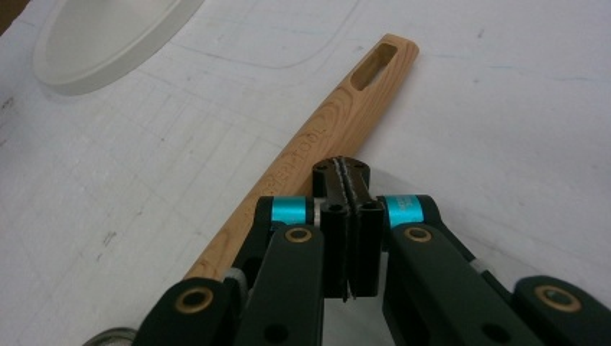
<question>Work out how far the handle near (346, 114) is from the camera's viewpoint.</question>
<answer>0.105 metres.</answer>
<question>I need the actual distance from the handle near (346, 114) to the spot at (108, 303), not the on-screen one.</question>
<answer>0.131 metres.</answer>
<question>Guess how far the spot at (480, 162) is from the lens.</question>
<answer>0.098 metres.</answer>
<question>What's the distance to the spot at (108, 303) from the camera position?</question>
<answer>0.137 metres.</answer>
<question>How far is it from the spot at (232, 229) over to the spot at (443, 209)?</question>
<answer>0.065 metres.</answer>
